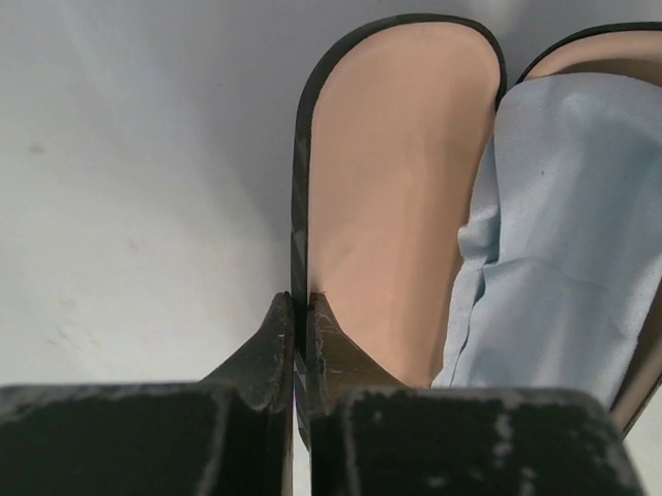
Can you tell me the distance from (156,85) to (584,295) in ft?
0.477

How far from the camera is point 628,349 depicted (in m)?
0.137

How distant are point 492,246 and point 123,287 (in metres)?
0.142

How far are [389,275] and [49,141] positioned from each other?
126mm

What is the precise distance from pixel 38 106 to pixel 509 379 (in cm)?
18.1

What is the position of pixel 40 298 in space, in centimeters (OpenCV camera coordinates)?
(-12.5, 2.2, 18.3)

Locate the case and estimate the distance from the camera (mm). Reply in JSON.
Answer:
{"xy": [403, 185], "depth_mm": 143}

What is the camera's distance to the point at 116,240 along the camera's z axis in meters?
0.166

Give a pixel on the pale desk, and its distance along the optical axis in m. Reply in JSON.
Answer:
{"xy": [72, 155], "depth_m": 0.148}

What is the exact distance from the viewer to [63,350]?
0.657ft

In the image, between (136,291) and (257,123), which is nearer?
(257,123)

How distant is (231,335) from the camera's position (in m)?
0.190

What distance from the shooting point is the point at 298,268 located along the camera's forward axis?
14.3cm

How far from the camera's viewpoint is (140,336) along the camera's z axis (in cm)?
19.3

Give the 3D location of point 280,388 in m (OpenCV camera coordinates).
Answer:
(-0.008, 0.023, 0.073)

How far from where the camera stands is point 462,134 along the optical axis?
5.33 inches

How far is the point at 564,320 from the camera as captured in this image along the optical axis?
141 mm

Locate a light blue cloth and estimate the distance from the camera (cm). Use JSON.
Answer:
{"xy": [580, 238], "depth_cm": 13.2}

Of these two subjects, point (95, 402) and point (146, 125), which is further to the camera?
point (146, 125)

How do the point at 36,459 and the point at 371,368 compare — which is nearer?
the point at 36,459
